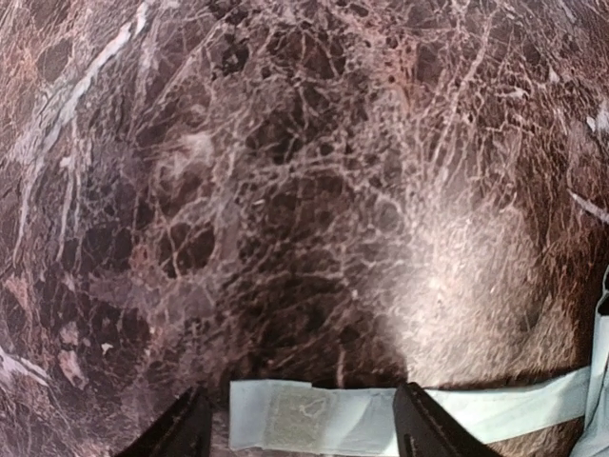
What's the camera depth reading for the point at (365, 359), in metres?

0.093 meters

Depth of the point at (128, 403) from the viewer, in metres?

0.095 meters

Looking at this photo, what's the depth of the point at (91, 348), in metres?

0.093 meters

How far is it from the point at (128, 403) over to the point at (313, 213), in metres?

0.093 meters

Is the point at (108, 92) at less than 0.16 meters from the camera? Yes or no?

yes

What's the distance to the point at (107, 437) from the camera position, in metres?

0.098 meters

